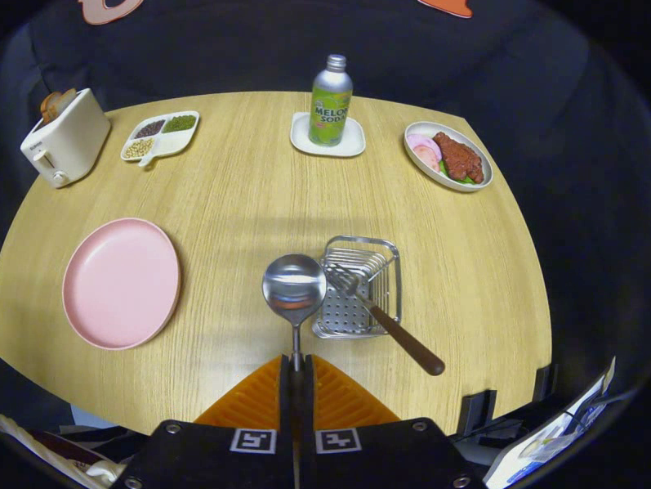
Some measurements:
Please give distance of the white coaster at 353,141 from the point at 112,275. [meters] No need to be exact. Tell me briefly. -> The straight-line distance between the white coaster at 353,141 and the point at 112,275 is 0.47 m.
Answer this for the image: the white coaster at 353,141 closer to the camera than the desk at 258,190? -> Nope
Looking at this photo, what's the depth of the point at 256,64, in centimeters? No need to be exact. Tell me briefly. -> The point at 256,64 has a depth from the camera of 53 cm.
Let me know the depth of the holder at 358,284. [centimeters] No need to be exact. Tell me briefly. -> The z-distance from the camera to the holder at 358,284 is 32 cm.
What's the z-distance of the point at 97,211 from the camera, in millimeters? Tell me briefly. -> Looking through the camera, the point at 97,211 is about 336 mm away.
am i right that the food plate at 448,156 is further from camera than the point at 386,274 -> Yep
